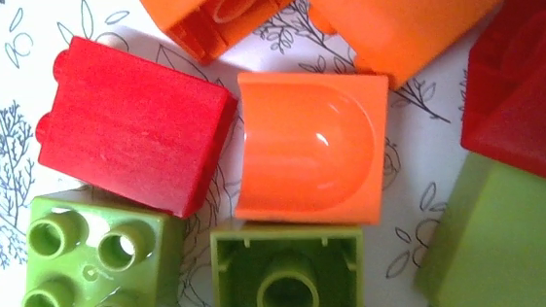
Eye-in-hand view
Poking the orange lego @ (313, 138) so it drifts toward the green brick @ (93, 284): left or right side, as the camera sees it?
right

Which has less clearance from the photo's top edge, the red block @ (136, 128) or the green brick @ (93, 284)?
the red block

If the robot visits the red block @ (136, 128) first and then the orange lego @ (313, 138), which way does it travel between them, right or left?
right

